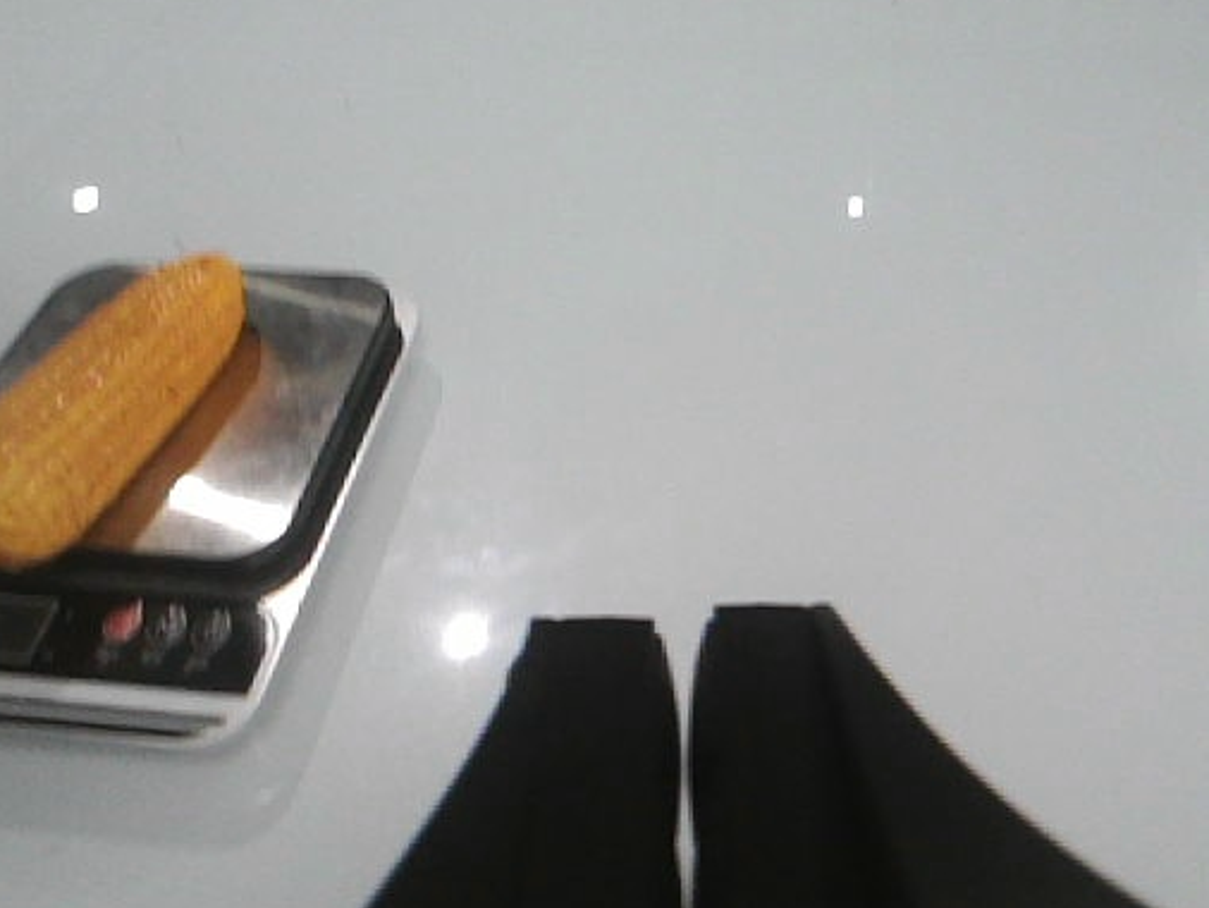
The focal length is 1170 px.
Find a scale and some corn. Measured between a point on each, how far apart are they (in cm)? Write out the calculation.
Scale: at (149, 632), depth ≈ 36.3 cm
Corn: at (65, 438), depth ≈ 35.8 cm
Offset in the image plane ≈ 6.4 cm
Depth offset = 36.3 - 35.8 = 0.5 cm
Distance = sqrt(offset in the image plane^2 + depth offset^2) = sqrt(6.4^2 + 0.5^2) = 6.4 cm
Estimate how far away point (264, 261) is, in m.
0.529
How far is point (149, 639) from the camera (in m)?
0.362
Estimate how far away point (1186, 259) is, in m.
0.500
